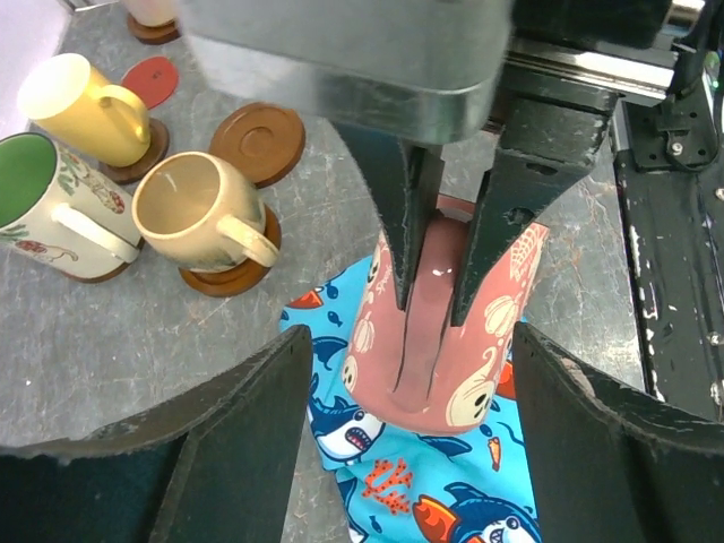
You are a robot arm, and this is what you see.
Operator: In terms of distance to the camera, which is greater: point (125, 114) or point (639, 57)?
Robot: Point (125, 114)
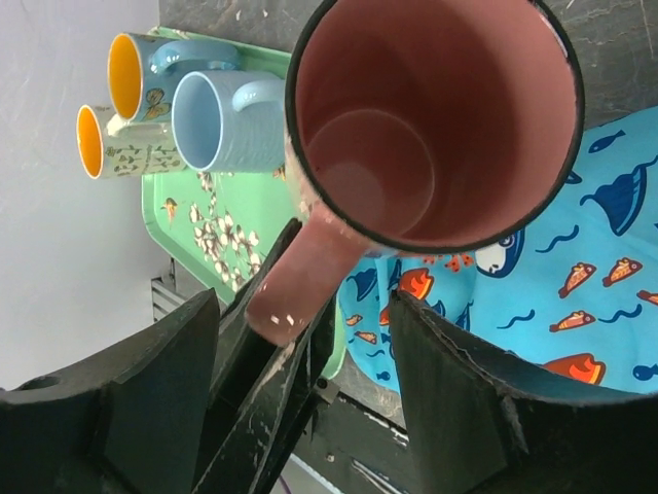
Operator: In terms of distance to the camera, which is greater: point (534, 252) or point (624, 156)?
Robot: Point (534, 252)
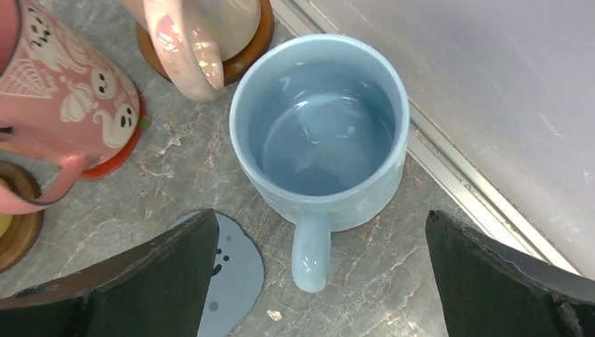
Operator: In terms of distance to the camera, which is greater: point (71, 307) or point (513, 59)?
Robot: Point (513, 59)
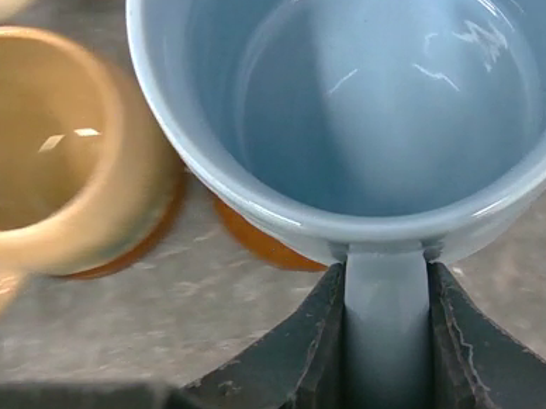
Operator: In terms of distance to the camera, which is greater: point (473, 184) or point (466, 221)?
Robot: Point (473, 184)
